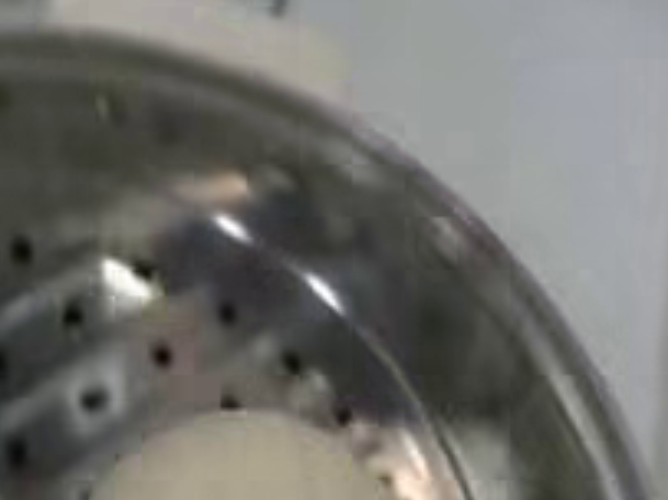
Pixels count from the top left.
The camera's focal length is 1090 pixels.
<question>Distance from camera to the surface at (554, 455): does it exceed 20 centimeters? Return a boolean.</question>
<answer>True</answer>
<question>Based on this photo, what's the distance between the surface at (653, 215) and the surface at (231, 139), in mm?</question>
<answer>378 millimeters</answer>
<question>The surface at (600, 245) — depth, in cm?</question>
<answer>Somewhere near 57 centimeters.</answer>
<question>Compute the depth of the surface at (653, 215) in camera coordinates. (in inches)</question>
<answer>23 inches.</answer>
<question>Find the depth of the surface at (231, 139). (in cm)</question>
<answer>Approximately 27 centimeters.</answer>
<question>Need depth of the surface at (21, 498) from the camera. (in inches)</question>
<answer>About 11 inches from the camera.</answer>
